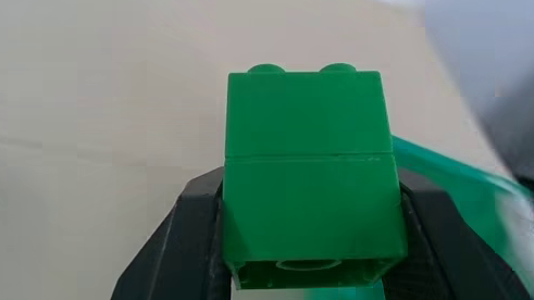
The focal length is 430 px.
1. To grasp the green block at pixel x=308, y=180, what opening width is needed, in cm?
Around 3.1cm
